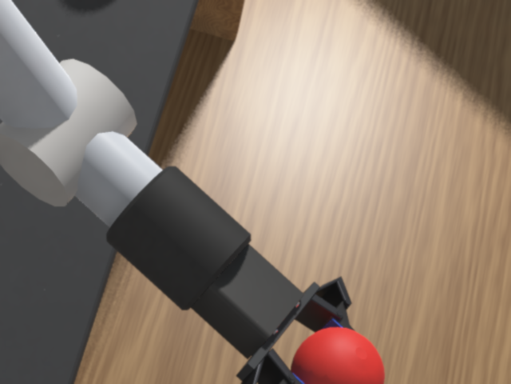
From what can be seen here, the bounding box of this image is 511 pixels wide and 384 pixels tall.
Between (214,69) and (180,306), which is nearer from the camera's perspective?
(180,306)

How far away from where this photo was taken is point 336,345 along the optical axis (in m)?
0.805

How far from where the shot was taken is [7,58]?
0.762 meters

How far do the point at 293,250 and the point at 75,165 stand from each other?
101.4 centimetres

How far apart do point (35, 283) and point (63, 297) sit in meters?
0.025

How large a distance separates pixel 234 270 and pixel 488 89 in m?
1.236

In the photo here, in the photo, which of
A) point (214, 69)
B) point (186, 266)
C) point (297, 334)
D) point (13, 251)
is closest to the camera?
point (186, 266)

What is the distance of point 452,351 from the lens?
1.763 meters

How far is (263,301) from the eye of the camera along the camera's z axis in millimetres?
817

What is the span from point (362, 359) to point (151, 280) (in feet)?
0.497

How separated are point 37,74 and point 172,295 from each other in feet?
0.562

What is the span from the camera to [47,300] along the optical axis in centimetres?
94.8

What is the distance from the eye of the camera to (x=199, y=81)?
6.252 feet

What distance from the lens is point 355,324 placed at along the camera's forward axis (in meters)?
1.762

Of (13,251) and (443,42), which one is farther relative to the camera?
(443,42)

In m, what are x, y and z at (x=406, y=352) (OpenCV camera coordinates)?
(0.218, 0.231, 1.753)

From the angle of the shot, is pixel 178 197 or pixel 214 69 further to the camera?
pixel 214 69

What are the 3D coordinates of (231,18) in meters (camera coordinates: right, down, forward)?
(-0.037, -0.271, 1.893)

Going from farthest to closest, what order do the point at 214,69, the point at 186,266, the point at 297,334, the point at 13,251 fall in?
the point at 214,69 > the point at 297,334 > the point at 13,251 > the point at 186,266

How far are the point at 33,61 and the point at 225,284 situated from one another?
19.2cm

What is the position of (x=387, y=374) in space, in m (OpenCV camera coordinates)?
(0.189, 0.261, 1.735)

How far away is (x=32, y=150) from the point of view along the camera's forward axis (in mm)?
792

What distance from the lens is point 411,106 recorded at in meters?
1.937
